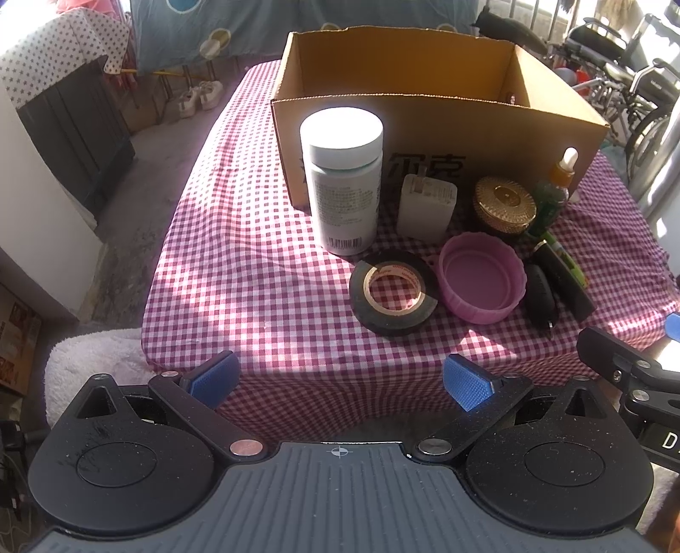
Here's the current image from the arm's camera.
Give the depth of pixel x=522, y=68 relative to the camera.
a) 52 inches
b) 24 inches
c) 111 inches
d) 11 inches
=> d)
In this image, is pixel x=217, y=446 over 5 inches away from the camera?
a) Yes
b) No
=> b)
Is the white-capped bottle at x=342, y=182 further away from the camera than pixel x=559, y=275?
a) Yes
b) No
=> b)
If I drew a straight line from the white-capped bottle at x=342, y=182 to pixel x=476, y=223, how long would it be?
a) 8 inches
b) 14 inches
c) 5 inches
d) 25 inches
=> c)
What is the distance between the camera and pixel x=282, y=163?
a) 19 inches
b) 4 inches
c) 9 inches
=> c)
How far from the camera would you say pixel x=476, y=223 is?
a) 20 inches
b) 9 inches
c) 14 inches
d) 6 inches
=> b)
